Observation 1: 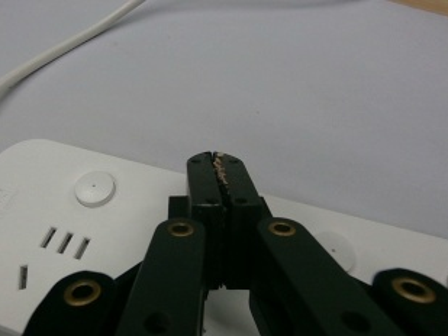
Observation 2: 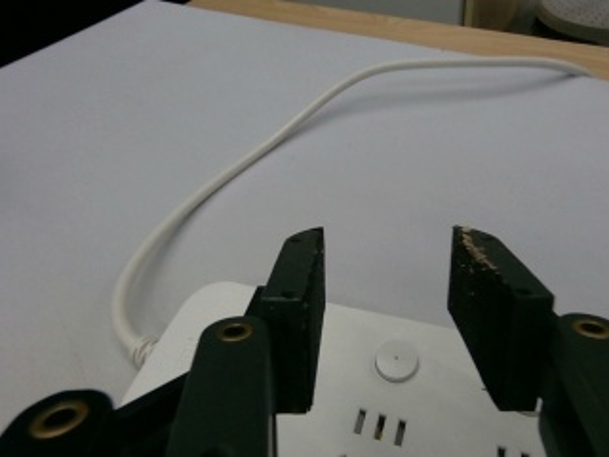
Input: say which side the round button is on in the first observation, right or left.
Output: Left.
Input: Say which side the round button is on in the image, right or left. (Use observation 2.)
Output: Right.
